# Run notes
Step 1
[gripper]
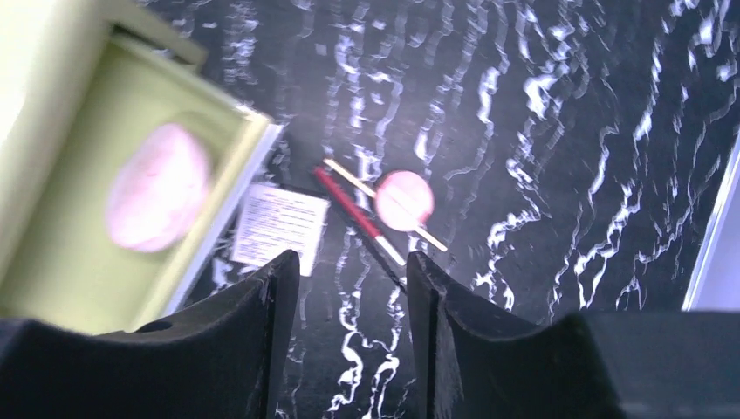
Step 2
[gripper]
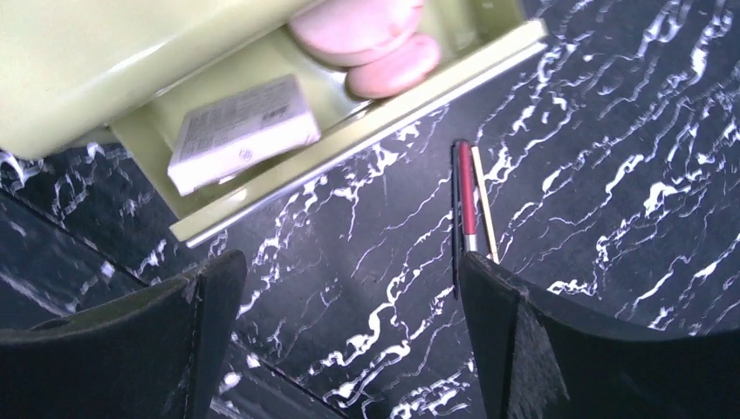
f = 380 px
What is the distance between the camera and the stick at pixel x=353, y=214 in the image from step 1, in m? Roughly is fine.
0.38 metres
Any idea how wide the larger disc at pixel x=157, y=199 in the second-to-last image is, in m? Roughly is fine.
0.08 metres
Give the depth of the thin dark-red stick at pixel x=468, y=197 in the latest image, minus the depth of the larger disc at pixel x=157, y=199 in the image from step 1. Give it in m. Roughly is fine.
0.13 metres
